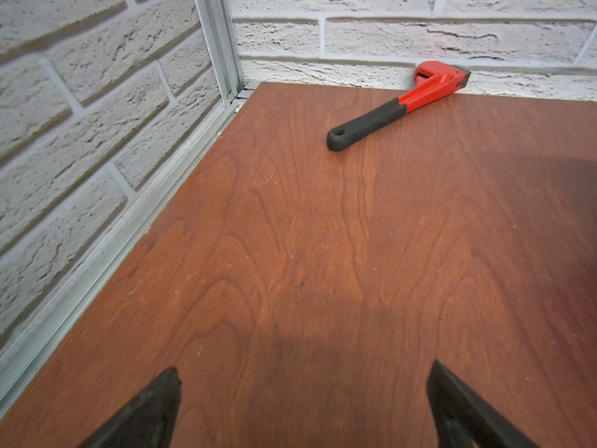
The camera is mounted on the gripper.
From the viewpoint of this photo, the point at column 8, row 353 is 0.20 m away.
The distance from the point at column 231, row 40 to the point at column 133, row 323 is 0.40 m.
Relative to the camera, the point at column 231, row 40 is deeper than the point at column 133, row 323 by 0.23 m.
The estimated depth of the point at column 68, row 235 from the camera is 0.24 m.
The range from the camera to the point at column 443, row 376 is 0.08 m.
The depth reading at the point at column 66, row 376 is 0.16 m.
